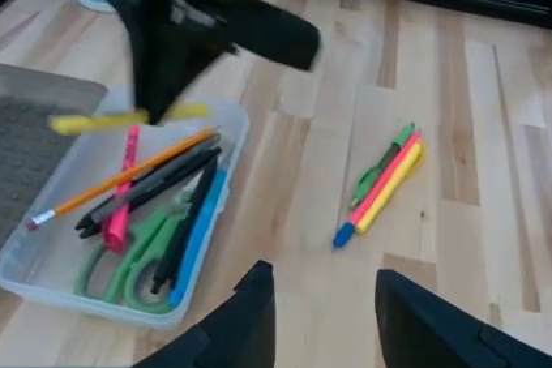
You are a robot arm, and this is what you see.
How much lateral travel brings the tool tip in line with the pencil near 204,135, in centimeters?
Left: 9.4 cm.
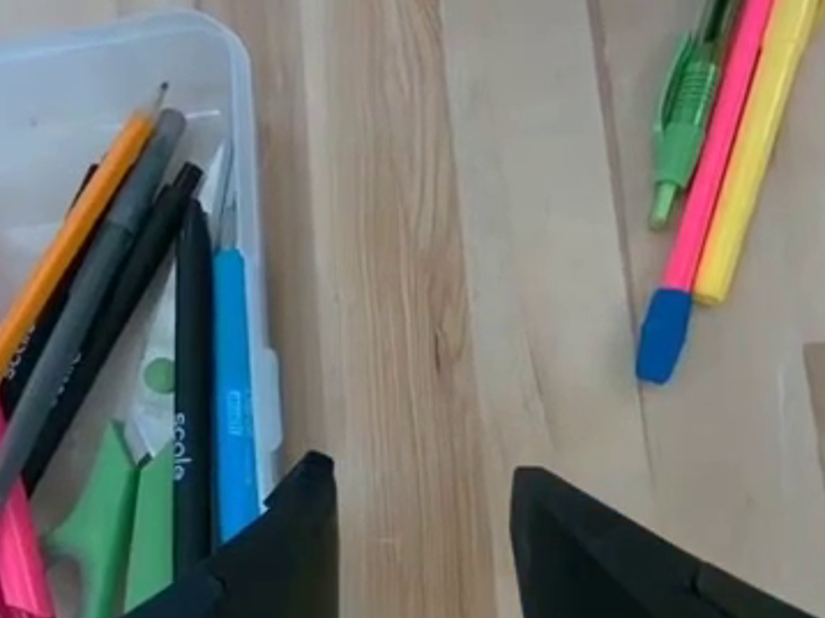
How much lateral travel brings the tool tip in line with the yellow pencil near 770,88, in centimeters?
Right: 10.1 cm.
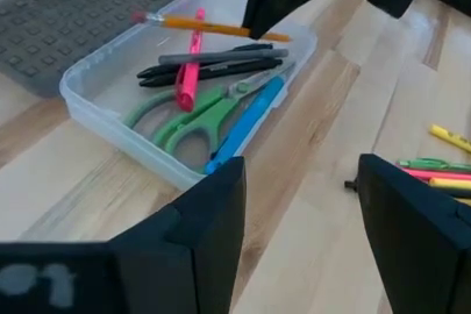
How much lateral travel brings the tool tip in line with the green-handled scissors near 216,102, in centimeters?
Left: 5.8 cm.
